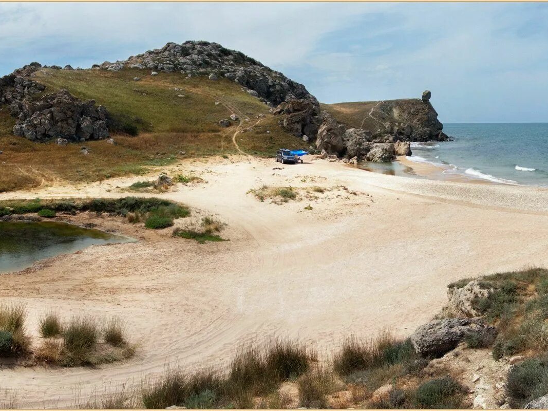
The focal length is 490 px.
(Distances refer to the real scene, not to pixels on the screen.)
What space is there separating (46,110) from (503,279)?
169 feet

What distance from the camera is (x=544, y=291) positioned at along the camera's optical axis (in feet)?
41.3

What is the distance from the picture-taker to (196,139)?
6226cm

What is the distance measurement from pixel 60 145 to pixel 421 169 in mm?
39415

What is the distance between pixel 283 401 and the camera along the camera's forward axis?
9088 mm

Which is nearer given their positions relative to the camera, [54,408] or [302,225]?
[54,408]

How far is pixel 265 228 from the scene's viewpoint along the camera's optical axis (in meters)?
26.9

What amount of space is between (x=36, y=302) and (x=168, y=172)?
28.2m

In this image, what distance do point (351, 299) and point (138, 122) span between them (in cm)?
5418

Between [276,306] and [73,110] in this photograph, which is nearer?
[276,306]

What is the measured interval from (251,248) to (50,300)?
10297 mm

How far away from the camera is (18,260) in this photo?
2129 centimetres

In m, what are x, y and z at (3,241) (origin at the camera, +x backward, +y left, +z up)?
(-24.55, 14.28, -1.89)

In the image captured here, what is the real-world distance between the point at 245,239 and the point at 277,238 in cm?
166

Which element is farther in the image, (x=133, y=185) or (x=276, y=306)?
(x=133, y=185)

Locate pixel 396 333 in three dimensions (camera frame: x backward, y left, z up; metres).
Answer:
(-13.90, -3.24, -3.45)

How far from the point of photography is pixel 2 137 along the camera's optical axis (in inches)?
1939

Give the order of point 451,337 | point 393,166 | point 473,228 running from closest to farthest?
point 451,337, point 473,228, point 393,166

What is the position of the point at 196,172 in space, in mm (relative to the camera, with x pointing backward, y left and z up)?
(-43775, 6989, 2972)

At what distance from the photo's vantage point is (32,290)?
54.3 feet

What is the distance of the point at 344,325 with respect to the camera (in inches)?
585

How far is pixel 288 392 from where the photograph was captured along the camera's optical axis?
972cm

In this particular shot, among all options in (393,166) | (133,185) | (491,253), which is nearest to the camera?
(491,253)
